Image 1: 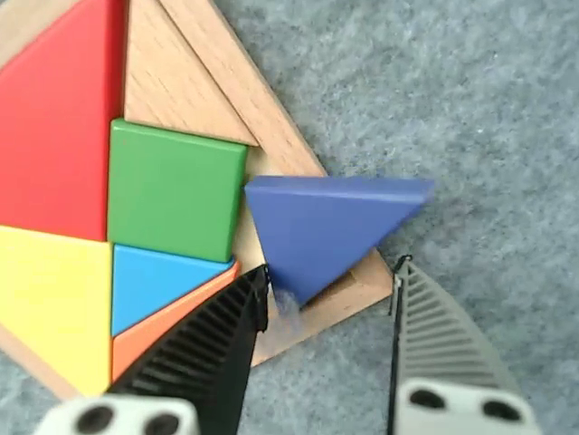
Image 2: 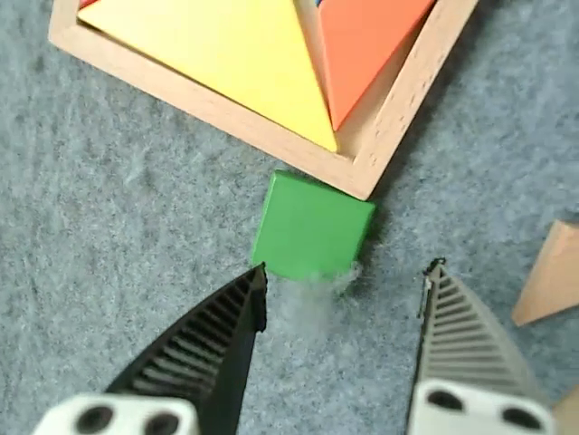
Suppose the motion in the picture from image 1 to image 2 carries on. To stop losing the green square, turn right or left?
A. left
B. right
B
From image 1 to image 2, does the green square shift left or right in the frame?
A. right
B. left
A
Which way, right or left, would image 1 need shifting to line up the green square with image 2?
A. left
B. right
B
